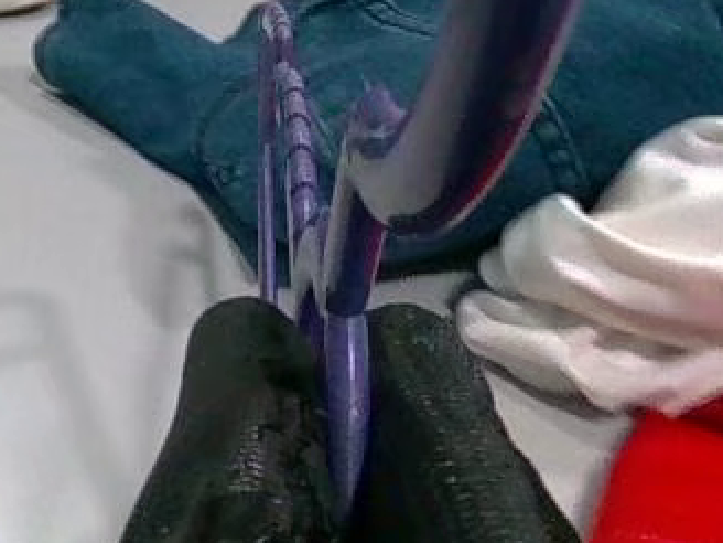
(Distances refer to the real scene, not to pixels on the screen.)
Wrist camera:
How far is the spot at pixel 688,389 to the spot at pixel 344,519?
213 millimetres
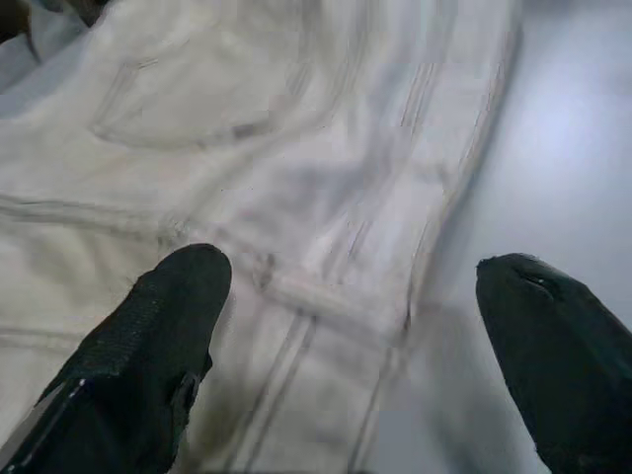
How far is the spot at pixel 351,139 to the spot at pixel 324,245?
55 millimetres
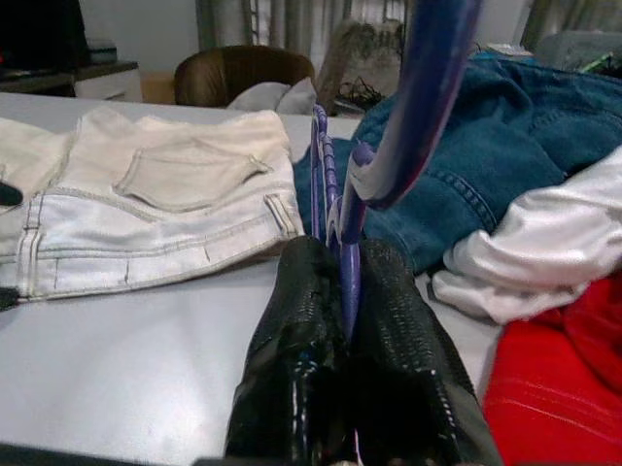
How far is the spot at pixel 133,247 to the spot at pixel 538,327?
295 millimetres
